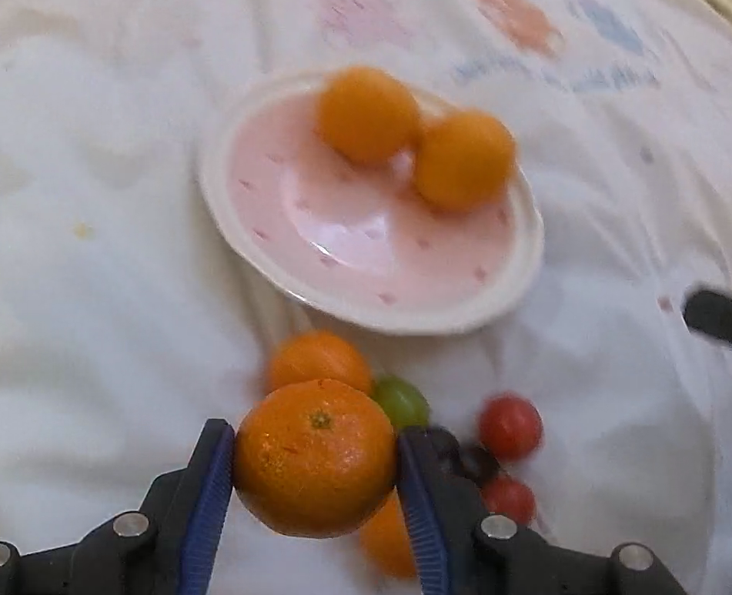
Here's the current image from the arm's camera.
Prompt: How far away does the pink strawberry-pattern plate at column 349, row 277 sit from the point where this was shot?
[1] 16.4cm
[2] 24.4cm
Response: 2

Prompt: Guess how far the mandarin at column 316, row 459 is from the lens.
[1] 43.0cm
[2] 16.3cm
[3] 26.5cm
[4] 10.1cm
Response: 4

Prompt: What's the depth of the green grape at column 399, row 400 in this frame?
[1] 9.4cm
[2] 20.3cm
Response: 2

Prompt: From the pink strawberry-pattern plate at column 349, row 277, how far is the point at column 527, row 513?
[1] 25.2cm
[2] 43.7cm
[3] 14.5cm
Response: 3

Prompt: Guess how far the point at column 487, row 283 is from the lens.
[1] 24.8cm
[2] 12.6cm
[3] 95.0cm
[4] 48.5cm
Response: 1

